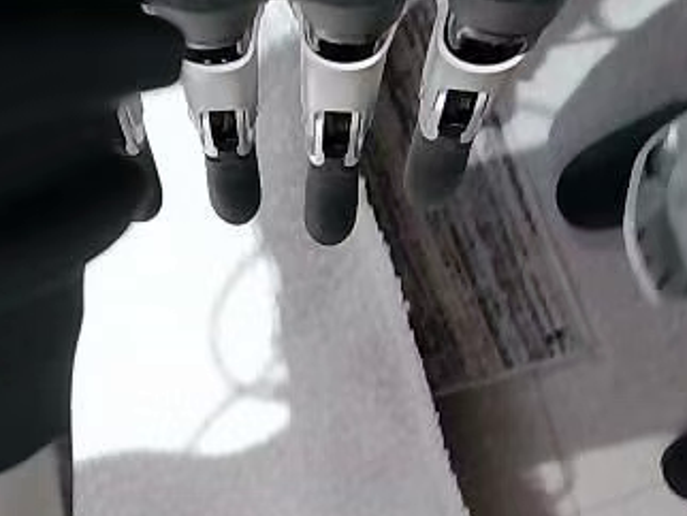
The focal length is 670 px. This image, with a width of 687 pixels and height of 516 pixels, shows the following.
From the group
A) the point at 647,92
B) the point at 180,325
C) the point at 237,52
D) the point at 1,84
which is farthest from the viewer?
the point at 647,92

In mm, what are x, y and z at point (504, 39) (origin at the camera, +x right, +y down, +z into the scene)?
(27, -37, 133)

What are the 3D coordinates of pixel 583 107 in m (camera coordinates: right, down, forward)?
(0.179, -0.109, 0.584)

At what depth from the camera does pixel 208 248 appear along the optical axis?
0.33 m

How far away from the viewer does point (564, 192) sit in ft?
1.96

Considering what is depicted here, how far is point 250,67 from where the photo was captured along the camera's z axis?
0.15 metres

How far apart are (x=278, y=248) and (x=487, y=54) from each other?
21.6 cm

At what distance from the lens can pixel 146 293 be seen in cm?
31.3

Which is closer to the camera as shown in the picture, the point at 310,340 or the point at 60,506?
the point at 60,506

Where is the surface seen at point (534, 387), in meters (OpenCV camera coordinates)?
(0.174, 0.120, 0.641)

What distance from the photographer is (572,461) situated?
0.64m

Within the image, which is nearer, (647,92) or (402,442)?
(402,442)

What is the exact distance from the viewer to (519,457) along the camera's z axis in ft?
2.15

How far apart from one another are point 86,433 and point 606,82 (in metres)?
0.47

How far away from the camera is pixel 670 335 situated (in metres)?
0.60

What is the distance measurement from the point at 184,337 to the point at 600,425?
0.45 meters

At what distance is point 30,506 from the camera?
0.204 ft

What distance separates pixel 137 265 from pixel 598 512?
0.53 m

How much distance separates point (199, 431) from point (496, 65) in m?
0.24

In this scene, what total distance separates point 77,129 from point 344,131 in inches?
4.67

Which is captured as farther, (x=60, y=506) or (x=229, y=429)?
(x=229, y=429)

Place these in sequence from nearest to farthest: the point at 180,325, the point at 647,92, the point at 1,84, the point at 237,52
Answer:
the point at 1,84, the point at 237,52, the point at 180,325, the point at 647,92

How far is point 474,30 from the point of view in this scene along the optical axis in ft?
0.43
